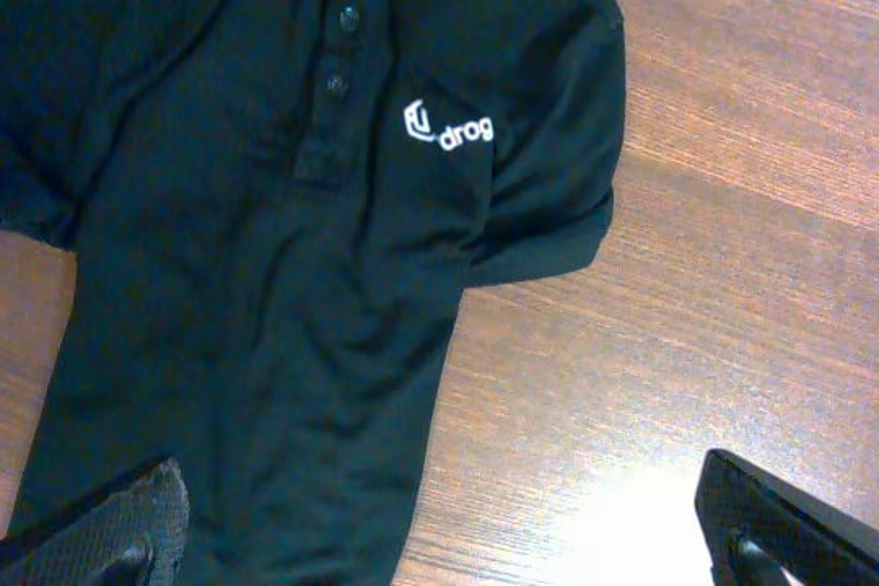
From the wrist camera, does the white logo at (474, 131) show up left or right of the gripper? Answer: right
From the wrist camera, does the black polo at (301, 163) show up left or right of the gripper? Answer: left
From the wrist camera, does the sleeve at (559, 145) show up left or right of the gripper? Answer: right
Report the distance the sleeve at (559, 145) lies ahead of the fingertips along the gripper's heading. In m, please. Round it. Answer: 0.22 m
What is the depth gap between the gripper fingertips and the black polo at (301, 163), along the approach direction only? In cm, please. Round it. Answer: 21 cm
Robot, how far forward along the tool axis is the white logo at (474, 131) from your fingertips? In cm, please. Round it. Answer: 22 cm
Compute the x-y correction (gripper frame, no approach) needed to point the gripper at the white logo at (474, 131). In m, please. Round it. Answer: 0.02 m to the right, then 0.03 m up
